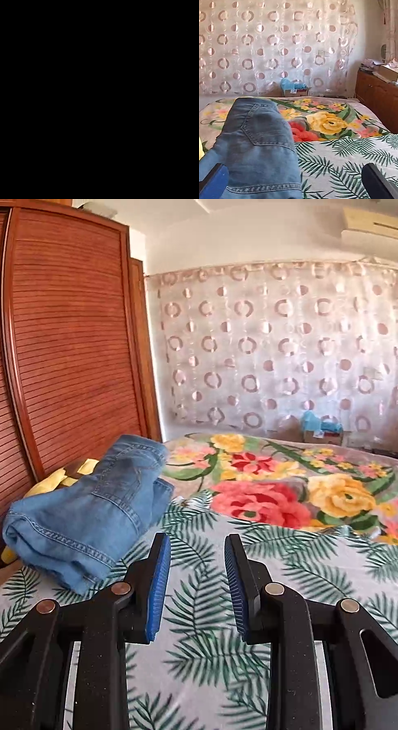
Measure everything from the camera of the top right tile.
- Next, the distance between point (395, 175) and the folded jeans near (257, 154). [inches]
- 13.7 inches
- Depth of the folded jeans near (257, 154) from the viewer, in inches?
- 10.0 inches
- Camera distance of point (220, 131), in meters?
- 0.806 meters
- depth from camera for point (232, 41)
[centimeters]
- 180.7 centimeters
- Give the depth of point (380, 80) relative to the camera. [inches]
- 71.6 inches
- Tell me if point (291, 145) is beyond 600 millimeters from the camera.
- no
